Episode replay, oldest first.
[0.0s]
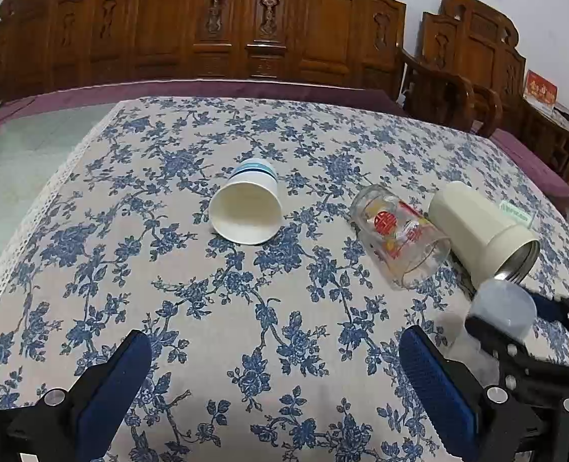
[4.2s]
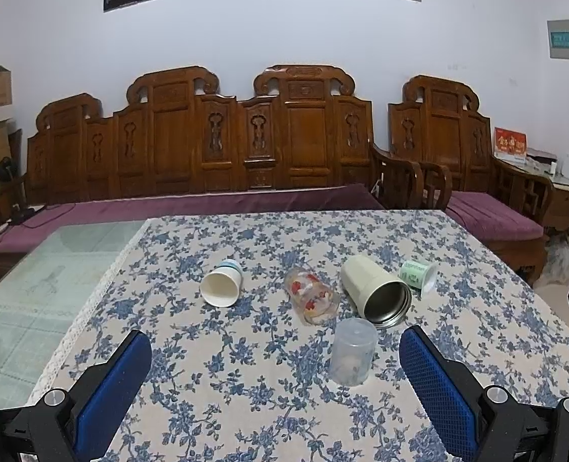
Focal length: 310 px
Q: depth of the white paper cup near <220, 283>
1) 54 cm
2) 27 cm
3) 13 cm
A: 1) 54 cm
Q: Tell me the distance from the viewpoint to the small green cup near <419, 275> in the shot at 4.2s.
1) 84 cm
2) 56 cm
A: 2) 56 cm
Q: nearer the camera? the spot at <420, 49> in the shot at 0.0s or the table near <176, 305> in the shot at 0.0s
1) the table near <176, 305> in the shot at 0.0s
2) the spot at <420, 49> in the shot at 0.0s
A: 1) the table near <176, 305> in the shot at 0.0s
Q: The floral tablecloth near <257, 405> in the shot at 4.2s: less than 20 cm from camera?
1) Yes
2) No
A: 2) No
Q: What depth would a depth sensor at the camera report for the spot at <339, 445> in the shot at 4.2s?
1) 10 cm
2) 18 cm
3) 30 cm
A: 3) 30 cm
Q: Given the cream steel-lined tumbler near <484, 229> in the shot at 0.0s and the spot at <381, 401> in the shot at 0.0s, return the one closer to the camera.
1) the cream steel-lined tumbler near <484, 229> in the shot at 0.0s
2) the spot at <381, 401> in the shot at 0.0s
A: 2) the spot at <381, 401> in the shot at 0.0s
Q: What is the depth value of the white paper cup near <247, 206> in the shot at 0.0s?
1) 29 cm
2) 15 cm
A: 1) 29 cm
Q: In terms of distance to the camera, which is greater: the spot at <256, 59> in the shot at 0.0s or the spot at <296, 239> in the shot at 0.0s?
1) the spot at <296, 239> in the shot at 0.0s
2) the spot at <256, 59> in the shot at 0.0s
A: 2) the spot at <256, 59> in the shot at 0.0s
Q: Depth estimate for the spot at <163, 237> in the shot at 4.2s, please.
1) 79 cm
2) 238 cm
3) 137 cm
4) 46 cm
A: 1) 79 cm
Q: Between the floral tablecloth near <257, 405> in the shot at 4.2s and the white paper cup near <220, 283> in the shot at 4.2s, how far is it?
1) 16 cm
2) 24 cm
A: 2) 24 cm
